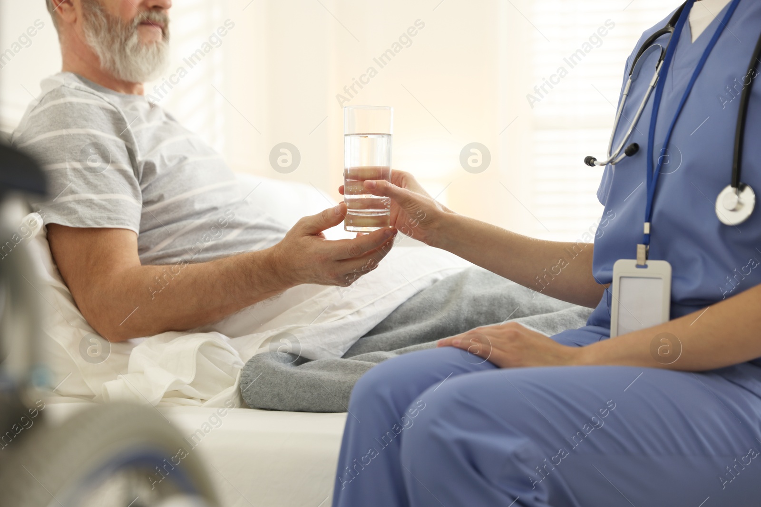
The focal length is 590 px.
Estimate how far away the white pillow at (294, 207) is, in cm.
178.9
